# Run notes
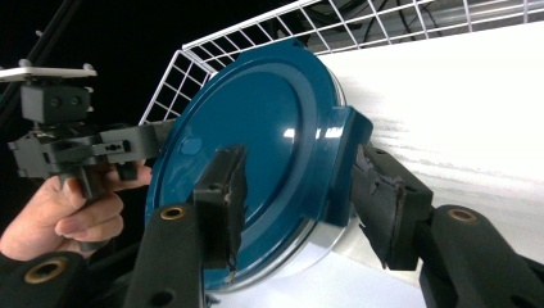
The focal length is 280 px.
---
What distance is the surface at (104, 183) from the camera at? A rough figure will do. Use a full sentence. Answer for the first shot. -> The surface at (104, 183) lies at roughly 26 centimeters from the camera.
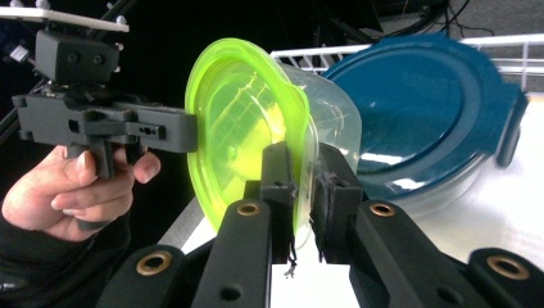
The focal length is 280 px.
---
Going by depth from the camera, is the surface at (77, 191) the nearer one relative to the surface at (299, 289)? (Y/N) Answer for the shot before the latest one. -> Y
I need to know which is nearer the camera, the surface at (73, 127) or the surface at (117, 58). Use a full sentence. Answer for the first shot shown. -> For the surface at (73, 127) versus the surface at (117, 58), closer to the camera is the surface at (73, 127).
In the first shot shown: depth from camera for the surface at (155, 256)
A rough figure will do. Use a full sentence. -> The distance between the camera and the surface at (155, 256) comes out to 6 centimeters.
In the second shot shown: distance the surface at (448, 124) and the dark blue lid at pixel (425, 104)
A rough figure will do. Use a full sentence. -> As the crow flies, the surface at (448, 124) to the dark blue lid at pixel (425, 104) is 2 centimeters.
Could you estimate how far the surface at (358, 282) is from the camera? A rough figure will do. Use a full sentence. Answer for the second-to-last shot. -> The surface at (358, 282) sits 34 centimeters from the camera.
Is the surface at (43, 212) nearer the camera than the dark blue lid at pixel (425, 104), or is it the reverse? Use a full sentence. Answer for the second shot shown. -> For the surface at (43, 212) versus the dark blue lid at pixel (425, 104), closer to the camera is the dark blue lid at pixel (425, 104).
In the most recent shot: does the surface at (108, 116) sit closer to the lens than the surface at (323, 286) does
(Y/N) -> Y
